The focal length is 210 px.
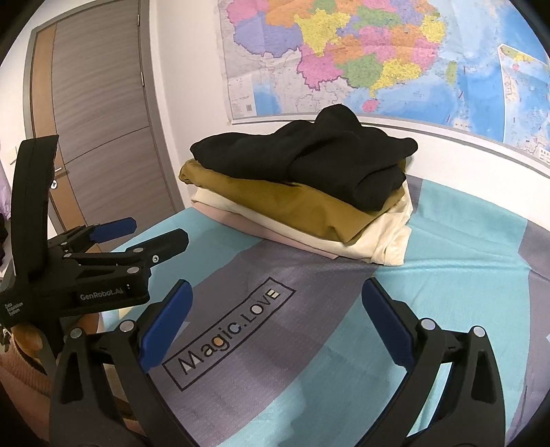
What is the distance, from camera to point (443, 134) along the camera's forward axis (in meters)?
0.263

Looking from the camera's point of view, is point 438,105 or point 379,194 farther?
point 438,105

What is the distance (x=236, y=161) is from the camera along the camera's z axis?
309 mm

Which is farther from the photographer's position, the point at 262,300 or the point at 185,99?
the point at 185,99

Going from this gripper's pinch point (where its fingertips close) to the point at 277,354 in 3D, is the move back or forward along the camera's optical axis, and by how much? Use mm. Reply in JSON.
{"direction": "forward", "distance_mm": 33}

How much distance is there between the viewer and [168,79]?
0.907 metres

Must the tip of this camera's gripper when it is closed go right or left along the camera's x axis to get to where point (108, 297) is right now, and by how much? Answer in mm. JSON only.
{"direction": "left", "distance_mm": 91}

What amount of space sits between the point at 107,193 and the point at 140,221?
1.015 ft

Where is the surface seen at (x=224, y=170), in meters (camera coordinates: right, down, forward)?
(-0.087, -0.088, 0.337)

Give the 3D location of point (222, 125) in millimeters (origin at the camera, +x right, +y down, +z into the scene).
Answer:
(-209, -374, 733)

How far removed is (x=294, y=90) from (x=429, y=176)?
0.366 metres

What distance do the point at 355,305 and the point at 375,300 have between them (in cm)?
11.4

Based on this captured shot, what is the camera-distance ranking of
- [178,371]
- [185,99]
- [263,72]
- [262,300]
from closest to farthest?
[178,371] → [262,300] → [263,72] → [185,99]

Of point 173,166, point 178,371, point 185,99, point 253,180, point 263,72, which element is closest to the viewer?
point 178,371

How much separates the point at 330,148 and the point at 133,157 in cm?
128.9

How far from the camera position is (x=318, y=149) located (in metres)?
0.238

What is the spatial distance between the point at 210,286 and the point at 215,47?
796 millimetres

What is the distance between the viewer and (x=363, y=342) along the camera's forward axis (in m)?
0.157

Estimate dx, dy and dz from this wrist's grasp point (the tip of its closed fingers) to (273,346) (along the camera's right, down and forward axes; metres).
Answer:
(-0.005, 0.075, 0.041)

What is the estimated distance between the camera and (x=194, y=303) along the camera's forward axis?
8.72 inches

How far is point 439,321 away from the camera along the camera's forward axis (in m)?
0.149

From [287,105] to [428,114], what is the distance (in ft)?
1.138

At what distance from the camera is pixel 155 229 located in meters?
0.384

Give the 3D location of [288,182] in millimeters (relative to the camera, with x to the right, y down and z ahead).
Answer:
(13, -49, 251)

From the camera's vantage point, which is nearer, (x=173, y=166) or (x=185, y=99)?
(x=185, y=99)

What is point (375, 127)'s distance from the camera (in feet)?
1.176

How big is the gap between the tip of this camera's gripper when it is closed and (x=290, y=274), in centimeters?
11.8
